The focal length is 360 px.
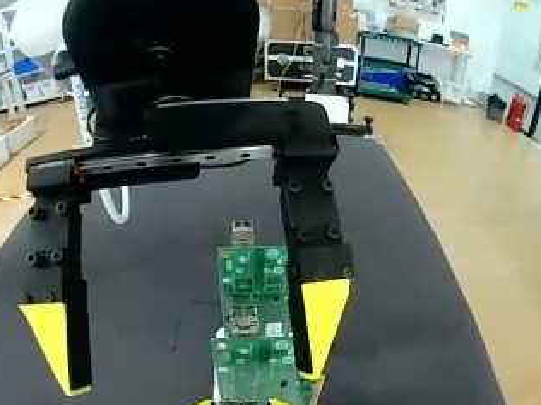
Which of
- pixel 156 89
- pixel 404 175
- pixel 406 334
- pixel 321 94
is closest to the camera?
pixel 156 89

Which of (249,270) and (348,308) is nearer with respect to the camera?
(249,270)

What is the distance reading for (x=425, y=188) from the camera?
2.116 metres

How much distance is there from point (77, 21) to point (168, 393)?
30.6cm

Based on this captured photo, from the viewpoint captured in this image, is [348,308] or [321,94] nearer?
[348,308]

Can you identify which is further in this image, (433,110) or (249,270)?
(433,110)

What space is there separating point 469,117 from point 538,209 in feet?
5.924

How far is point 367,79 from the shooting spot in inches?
141.81

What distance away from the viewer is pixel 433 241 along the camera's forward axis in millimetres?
487

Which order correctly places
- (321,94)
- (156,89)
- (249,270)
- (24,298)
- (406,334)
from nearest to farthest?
(24,298) < (156,89) < (249,270) < (406,334) < (321,94)

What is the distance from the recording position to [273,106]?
0.150m

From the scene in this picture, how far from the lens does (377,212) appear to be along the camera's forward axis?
54.3 cm

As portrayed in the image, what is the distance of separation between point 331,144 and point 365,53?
4071 mm

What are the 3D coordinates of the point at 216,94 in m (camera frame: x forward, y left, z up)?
(0.147, 0.022, 0.046)

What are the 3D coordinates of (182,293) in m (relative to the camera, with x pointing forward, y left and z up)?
(0.397, 0.101, -0.102)

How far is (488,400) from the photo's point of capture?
274 millimetres

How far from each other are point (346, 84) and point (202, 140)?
342.9cm

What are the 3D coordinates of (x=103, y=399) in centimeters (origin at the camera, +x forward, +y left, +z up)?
(27.7, 15.8, -17.9)

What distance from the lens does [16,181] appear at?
227.1 centimetres

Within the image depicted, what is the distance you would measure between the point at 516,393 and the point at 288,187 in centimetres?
139.4

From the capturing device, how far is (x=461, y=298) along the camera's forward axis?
394 mm

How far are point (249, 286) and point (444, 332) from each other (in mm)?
242

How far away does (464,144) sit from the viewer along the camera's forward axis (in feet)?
9.232
